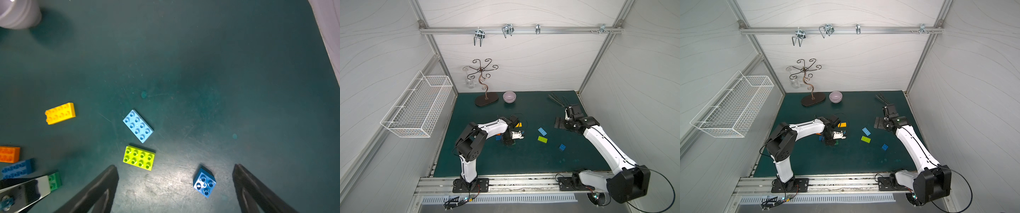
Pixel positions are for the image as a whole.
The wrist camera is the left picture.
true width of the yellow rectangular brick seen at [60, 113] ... 3.6 centimetres.
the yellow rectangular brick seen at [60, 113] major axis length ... 7.4 centimetres.
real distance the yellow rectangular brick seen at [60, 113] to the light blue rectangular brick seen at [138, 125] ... 20.1 centimetres.
